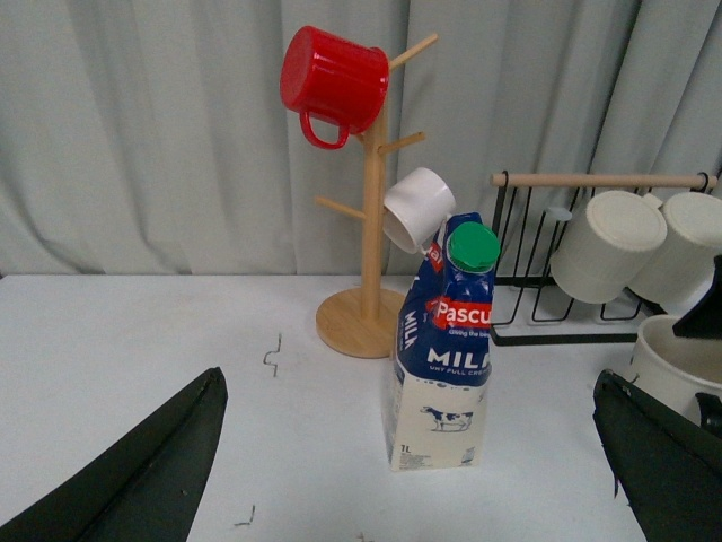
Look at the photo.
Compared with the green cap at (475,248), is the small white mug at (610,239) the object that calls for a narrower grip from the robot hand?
No
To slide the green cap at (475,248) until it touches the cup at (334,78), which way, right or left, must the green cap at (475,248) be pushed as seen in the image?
Left
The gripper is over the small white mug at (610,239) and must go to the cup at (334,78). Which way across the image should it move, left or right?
Left
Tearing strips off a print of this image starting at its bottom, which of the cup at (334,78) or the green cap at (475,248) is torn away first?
The green cap
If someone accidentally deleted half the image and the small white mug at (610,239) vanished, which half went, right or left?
Right
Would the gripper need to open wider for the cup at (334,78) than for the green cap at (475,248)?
Yes
